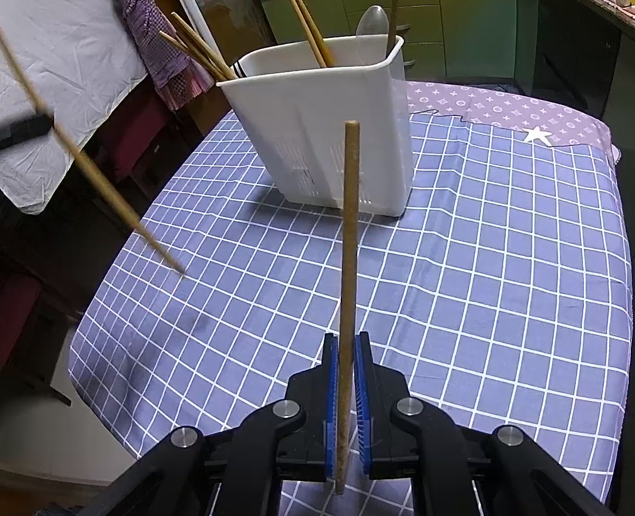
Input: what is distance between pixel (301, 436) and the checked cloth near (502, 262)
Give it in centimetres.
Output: 24.6
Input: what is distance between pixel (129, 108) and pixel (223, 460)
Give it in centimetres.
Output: 154.2
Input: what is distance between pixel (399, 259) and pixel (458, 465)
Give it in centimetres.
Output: 23.5
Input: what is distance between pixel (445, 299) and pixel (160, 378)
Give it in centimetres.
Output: 28.2
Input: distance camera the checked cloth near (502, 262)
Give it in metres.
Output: 0.249
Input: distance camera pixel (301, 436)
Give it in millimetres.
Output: 70
